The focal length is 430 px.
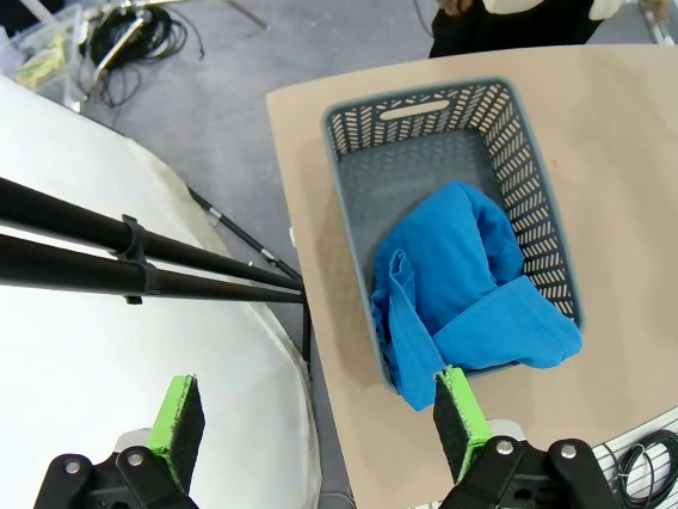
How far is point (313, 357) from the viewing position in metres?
1.449

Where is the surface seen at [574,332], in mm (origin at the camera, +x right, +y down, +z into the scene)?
(219, 72, 358)

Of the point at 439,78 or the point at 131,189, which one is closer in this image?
the point at 439,78

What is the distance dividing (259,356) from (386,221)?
0.738 m

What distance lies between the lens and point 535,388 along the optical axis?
51.6 cm

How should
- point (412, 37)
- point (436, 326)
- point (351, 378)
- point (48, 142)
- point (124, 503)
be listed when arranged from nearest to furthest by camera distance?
point (124, 503) < point (436, 326) < point (351, 378) < point (48, 142) < point (412, 37)

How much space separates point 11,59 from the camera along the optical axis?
1.594m

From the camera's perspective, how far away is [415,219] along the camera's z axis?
0.474 meters

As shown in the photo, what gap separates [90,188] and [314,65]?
954 mm

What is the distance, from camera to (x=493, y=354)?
37.3 centimetres

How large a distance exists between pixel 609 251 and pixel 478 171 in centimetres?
22.6

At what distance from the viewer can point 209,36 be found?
1.576 meters

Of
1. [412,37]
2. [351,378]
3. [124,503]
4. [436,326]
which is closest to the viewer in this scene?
[124,503]

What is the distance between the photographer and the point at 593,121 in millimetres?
555

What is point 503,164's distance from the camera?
1.671 feet

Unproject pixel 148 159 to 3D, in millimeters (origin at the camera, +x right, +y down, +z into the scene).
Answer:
(-708, -355, 1482)

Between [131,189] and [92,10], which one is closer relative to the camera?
[131,189]

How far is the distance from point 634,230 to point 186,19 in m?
1.804

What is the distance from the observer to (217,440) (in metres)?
0.739

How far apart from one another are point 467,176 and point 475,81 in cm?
14.0

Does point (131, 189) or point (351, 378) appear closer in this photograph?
point (351, 378)

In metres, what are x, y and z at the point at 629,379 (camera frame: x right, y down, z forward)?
(0.421, 0.179, 0.509)

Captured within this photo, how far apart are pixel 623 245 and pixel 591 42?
151.3 cm
